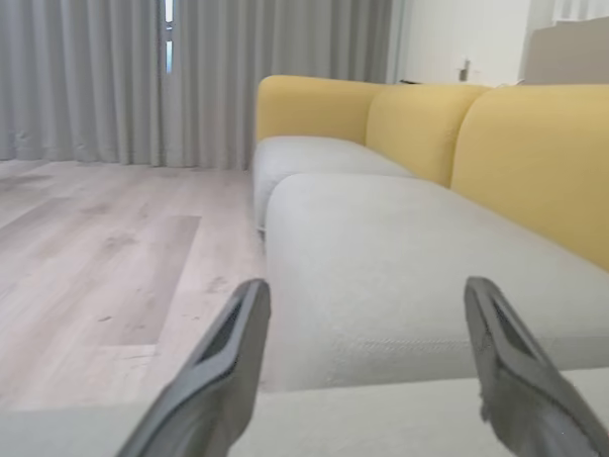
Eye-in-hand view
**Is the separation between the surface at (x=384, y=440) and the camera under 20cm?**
no

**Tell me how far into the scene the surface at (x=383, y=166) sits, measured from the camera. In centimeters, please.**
about 183.4cm

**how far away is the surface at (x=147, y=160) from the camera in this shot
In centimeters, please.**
about 355.7cm

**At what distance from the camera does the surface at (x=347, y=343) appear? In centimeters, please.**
about 58.0cm

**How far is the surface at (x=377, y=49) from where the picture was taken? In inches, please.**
about 140.0in

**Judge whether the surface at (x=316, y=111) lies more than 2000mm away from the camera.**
yes

